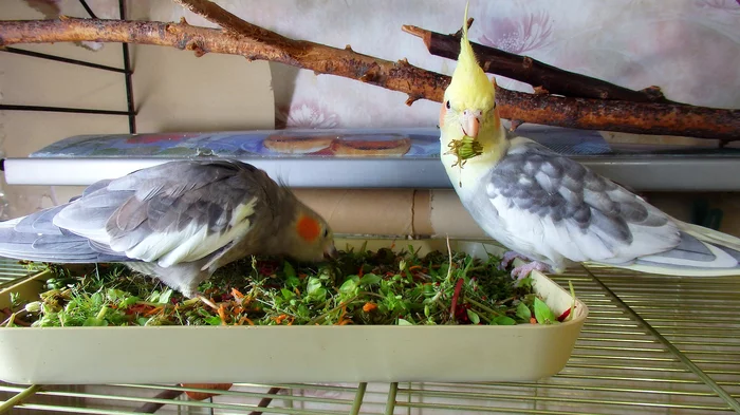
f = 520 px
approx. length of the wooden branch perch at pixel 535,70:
20.0 cm
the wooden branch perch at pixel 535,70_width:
1.7 cm
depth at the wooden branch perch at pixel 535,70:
37.6 cm
